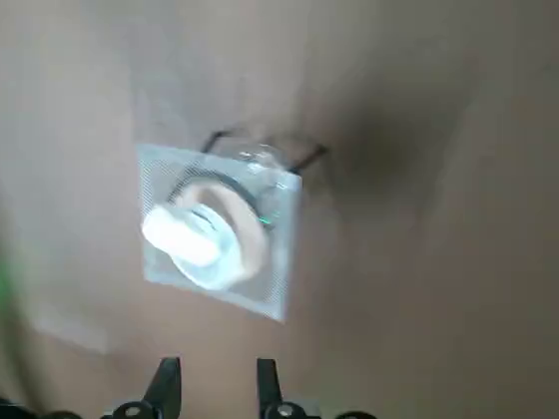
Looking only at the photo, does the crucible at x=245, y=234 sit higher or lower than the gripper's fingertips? The crucible at x=245, y=234 is higher in the photo.
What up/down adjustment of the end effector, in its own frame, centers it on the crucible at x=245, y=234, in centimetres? The up/down move of the end effector in its own frame that lines it up with the crucible at x=245, y=234 is 4.3 centimetres up.
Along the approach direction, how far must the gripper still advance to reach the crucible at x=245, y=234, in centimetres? The axial distance from the jaws to the crucible at x=245, y=234 is 13.9 centimetres.
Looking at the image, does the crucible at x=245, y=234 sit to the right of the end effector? Yes.
